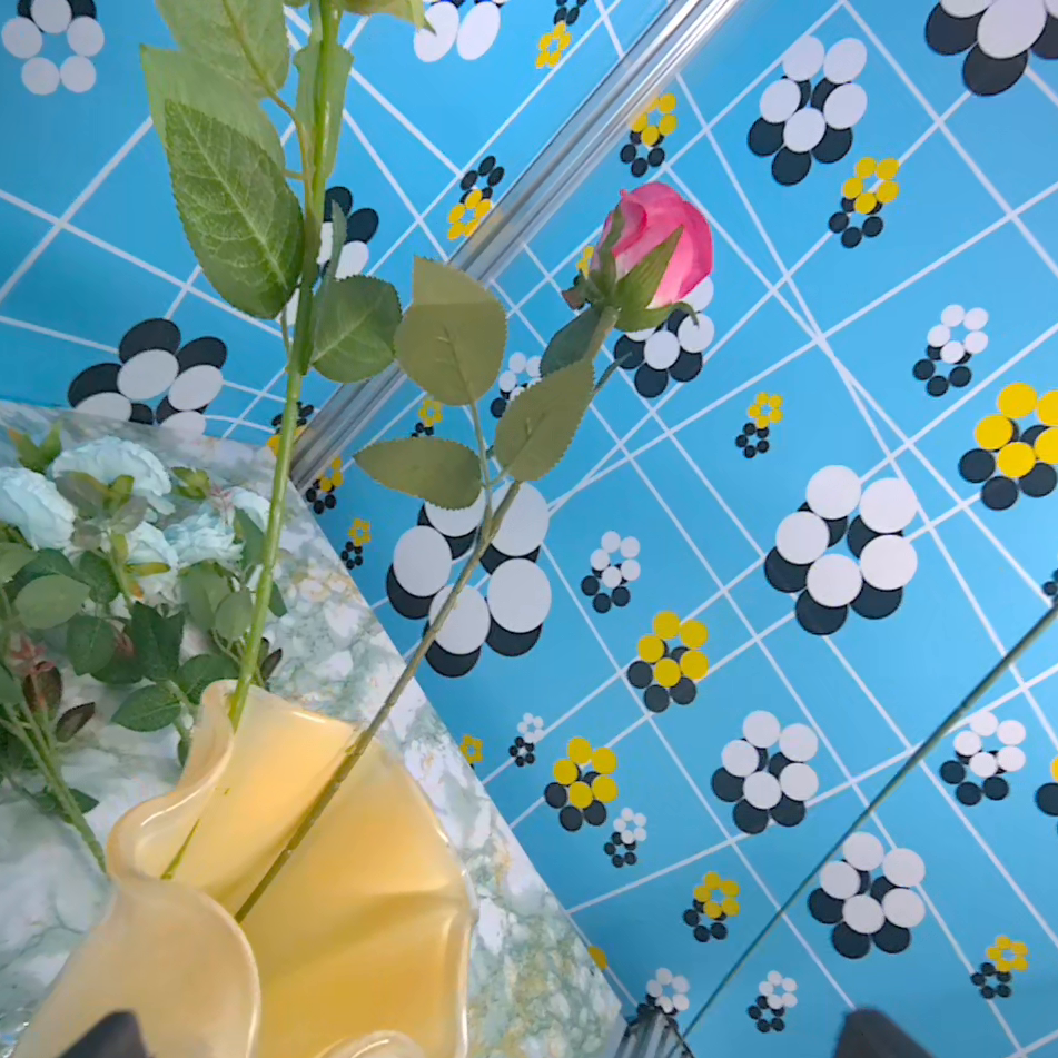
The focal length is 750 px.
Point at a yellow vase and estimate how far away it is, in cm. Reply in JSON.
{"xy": [305, 998], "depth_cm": 30.0}
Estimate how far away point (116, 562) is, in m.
0.527
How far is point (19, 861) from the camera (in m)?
0.409
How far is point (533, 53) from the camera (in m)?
0.661
